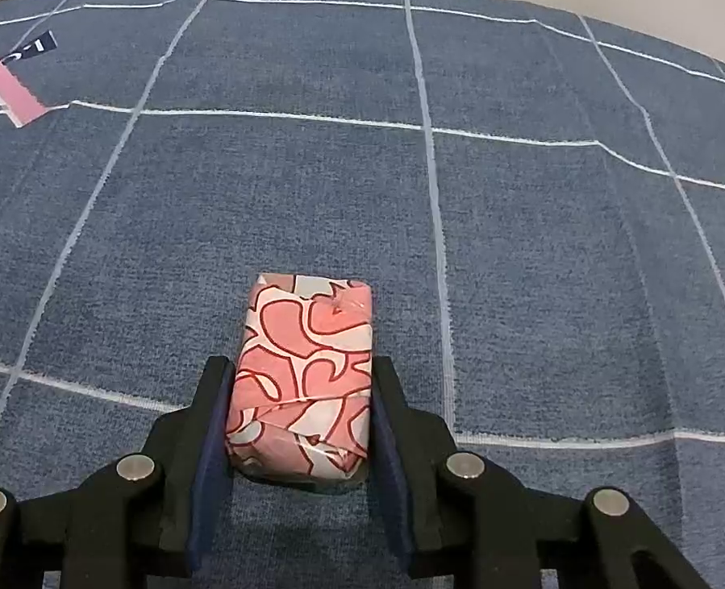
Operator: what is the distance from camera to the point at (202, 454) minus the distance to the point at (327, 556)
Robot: -2.5 cm
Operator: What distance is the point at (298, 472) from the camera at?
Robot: 10.1 cm
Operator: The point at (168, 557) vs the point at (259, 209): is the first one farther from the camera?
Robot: No
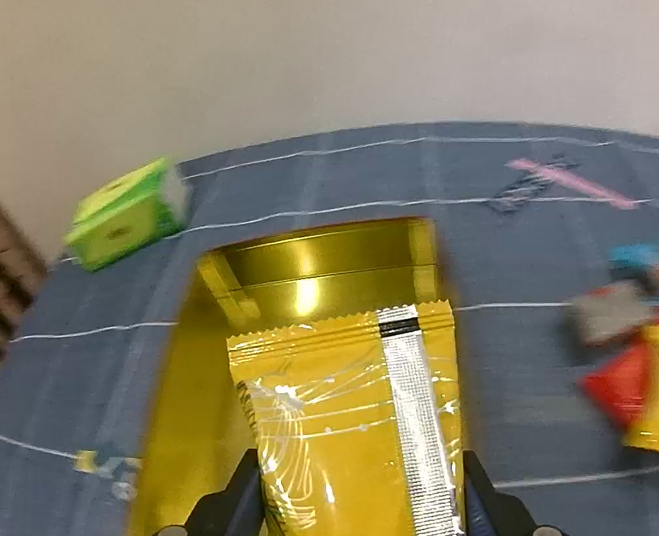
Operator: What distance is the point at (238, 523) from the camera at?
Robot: 7.5 cm
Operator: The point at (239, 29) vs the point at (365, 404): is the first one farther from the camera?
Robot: Yes
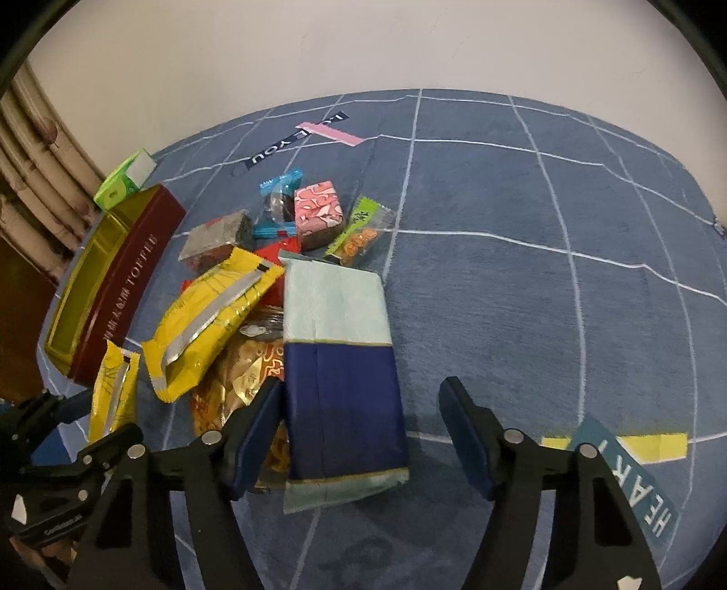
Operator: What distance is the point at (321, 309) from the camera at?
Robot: 13.3 cm
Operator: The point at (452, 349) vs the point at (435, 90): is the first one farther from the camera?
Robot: No
